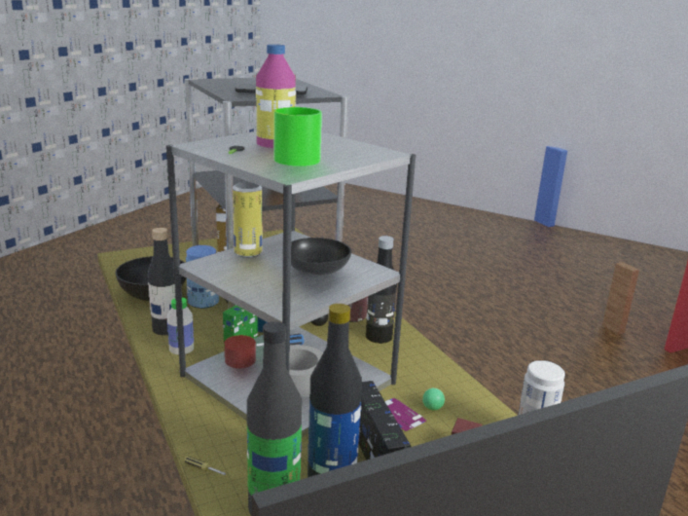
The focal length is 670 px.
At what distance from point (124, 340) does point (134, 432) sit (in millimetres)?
629

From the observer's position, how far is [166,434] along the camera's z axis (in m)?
1.14

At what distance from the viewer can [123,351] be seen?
8.668 feet

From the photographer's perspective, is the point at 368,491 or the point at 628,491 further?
the point at 628,491

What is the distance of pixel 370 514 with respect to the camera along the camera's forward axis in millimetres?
695

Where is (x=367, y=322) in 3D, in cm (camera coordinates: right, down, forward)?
(5.0, 14.0, 144.2)

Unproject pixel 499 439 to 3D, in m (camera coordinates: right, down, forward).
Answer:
(0.174, 0.202, 0.746)

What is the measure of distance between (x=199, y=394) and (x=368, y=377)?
1.058ft

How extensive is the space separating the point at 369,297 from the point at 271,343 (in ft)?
1.89

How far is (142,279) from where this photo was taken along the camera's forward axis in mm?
1642

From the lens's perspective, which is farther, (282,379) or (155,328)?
(155,328)

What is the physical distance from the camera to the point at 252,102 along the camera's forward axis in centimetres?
139.0

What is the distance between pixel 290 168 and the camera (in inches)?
39.76

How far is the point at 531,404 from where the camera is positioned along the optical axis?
1091 millimetres

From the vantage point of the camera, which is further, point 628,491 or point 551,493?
point 628,491

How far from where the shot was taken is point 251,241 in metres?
1.23

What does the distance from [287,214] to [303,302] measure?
0.646 feet
